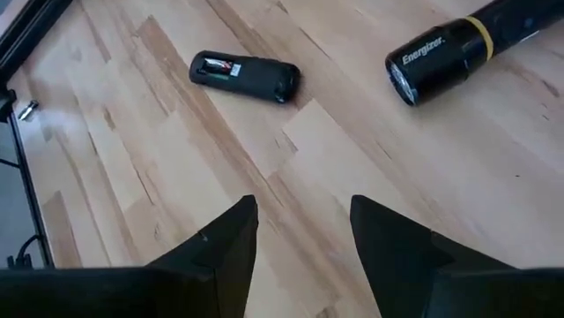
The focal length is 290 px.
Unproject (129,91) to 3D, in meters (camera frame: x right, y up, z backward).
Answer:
(-0.207, 0.094, -0.392)

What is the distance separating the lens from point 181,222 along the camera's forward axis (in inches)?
12.42

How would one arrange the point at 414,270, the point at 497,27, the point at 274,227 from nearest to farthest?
the point at 414,270 < the point at 497,27 < the point at 274,227

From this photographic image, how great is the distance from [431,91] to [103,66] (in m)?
0.45

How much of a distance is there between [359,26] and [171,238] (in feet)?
0.97

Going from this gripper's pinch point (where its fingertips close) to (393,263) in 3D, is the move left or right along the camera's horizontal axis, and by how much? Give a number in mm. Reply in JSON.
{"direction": "right", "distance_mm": 19}

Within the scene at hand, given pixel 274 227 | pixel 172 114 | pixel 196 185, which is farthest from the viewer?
pixel 172 114

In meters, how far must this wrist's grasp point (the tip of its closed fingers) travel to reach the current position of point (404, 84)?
0.15

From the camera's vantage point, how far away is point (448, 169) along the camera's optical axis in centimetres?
22.3

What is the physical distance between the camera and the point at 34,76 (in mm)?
504

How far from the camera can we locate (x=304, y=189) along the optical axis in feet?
0.87

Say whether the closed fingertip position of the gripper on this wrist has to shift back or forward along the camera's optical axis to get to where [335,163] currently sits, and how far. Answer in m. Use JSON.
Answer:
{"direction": "forward", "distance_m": 0.150}

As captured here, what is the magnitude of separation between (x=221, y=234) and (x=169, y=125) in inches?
12.15

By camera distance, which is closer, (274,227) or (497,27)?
(497,27)

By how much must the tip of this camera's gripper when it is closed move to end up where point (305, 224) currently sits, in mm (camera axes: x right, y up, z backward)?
(12, -40, -150)

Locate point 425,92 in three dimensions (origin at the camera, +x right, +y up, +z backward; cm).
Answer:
(10.4, 4.9, -20.5)

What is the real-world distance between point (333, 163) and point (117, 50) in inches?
14.59

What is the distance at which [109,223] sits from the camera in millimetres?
360

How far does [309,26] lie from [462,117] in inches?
6.69

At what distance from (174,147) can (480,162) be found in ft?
1.00

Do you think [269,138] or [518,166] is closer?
[518,166]

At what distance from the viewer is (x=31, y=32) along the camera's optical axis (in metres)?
0.51

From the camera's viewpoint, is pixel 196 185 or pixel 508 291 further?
pixel 196 185

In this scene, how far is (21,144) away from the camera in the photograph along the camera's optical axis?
0.48 metres

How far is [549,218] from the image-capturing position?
19.3cm

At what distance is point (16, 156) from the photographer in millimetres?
478

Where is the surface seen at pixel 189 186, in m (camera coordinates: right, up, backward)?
(-0.102, -0.030, -0.320)
